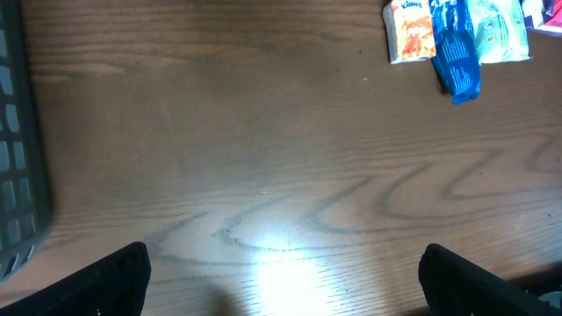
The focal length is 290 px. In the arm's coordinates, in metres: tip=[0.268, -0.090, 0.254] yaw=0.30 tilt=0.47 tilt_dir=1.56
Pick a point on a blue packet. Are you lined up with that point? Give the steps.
Blue packet: at (455, 61)
Spot straight below the gripper: (249, 182)
Error right in the image ≈ 0.262 m
Error up in the image ≈ 0.159 m
Image right, in the arm's axes = (cos(yaw), sin(yaw)) = (cos(0.30), sin(0.30)) = (0.955, 0.296)
Image up, in the arm's axes = (-sin(yaw), cos(yaw)) = (-0.296, 0.955)
Move = error right · image right + error up · image up = 0.262 · (0.955, 0.296) + 0.159 · (-0.296, 0.955) = (0.203, 0.229) m
Goal = tip + move = (0.268, -0.090) + (0.203, 0.229) = (0.471, 0.139) m
Length of the move = √(0.203² + 0.229²) = 0.306 m
Lined up (within 0.02 m)? 0.306 ≥ 0.02, so no
